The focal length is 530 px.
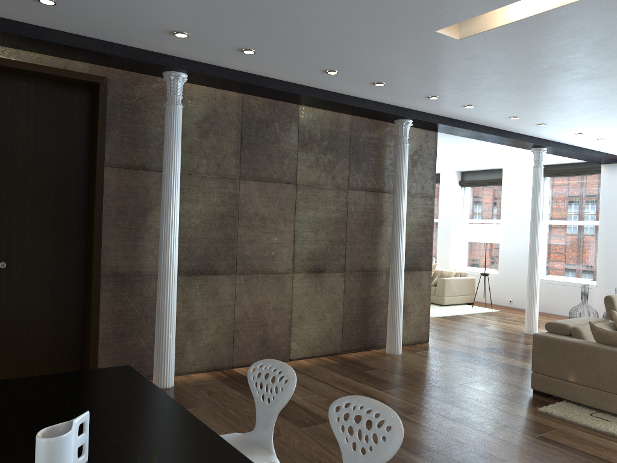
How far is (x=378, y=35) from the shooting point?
159 inches

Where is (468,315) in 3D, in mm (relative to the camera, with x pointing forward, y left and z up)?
(9947, -2978, -1565)

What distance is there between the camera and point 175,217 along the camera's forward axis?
16.1ft

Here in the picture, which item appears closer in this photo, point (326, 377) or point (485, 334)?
point (326, 377)

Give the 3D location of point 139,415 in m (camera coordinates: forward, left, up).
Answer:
(2.20, 0.69, -0.75)

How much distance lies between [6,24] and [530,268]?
7466 mm

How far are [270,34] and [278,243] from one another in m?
2.45

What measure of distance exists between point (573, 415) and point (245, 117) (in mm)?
4167

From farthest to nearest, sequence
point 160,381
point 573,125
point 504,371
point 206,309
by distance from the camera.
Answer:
point 573,125, point 504,371, point 206,309, point 160,381

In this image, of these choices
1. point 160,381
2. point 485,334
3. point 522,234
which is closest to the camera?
point 160,381

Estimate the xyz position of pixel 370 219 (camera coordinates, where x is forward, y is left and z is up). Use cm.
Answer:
(668, -77, 15)

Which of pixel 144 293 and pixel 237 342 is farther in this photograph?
pixel 237 342

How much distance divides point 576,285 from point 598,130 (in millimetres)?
3916

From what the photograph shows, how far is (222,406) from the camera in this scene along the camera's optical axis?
4473mm

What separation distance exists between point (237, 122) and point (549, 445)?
406 centimetres

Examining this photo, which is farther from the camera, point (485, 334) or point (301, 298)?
point (485, 334)

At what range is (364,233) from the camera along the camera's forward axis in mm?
6643

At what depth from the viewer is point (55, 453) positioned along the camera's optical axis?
1.54m

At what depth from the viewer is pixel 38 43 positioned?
13.8 ft

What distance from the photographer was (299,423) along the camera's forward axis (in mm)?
4161

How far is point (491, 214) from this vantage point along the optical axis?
12164mm

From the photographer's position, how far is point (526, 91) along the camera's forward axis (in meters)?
5.46

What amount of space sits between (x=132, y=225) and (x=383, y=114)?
3157 mm
